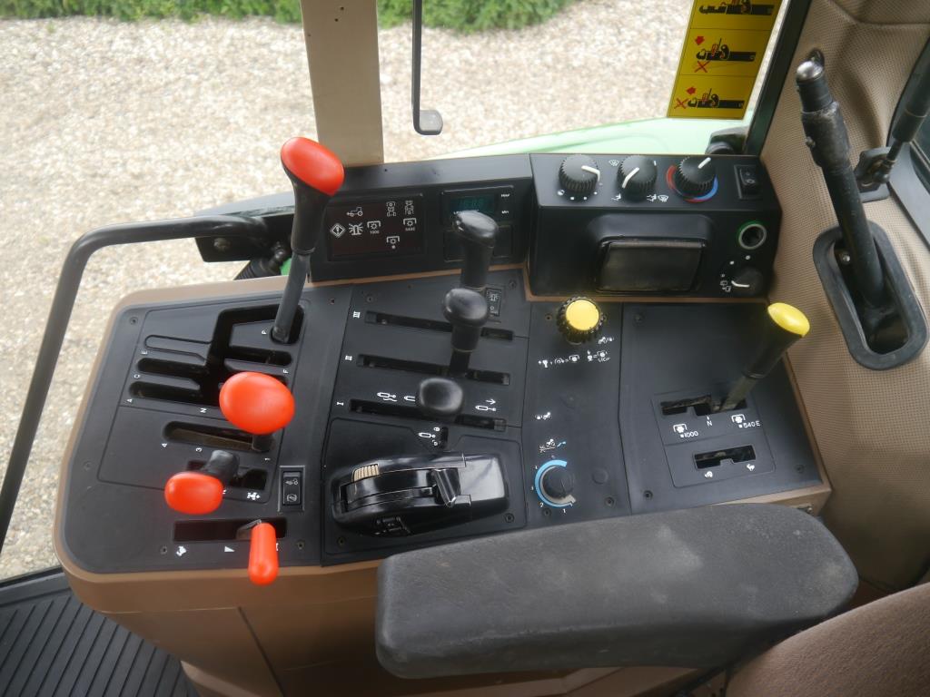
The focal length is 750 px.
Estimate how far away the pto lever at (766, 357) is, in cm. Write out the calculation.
Edge pixels: (783, 302), (730, 410)
Physical span ≈ 10.8 cm
Span in pixels = sqrt((783 - 730)^2 + (410 - 302)^2) = 120 px
Depth = focal length * physical span / span in pixels = 750 * 10.8 / 120 = 67.5 cm
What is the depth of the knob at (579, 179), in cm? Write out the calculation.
Edge pixels: (579, 155), (579, 198)
Physical span ≈ 4.3 cm
Span in pixels = 198 - 155 = 43 px
Depth = focal length * physical span / span in pixels = 750 * 4.3 / 43 = 75.0 cm
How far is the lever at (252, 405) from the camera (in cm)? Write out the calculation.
Edge pixels: (230, 376), (283, 428)
Physical span ≈ 5.8 cm
Span in pixels = sqrt((283 - 230)^2 + (428 - 376)^2) = 74 px
Depth = focal length * physical span / span in pixels = 750 * 5.8 / 74 = 58.8 cm
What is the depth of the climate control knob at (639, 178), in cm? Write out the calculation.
Edge pixels: (637, 155), (637, 201)
Physical span ≈ 4.5 cm
Span in pixels = 201 - 155 = 46 px
Depth = focal length * physical span / span in pixels = 750 * 4.5 / 46 = 73.4 cm
